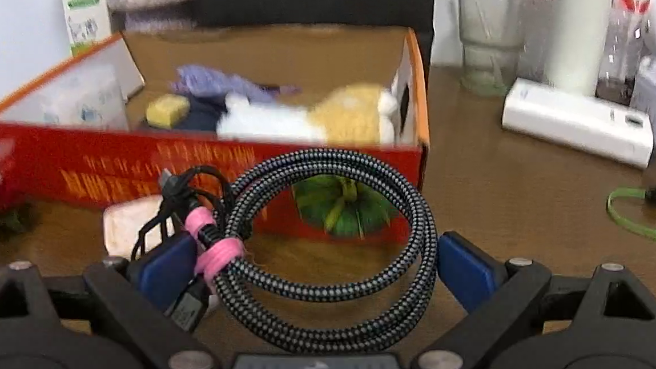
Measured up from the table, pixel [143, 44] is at 2 inches.
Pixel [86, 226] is 0 inches above the table.
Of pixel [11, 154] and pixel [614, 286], pixel [614, 286] is higher.
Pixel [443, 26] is 2 inches above the table.
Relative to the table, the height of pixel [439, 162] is 0 inches.
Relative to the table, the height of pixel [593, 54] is 3 inches.
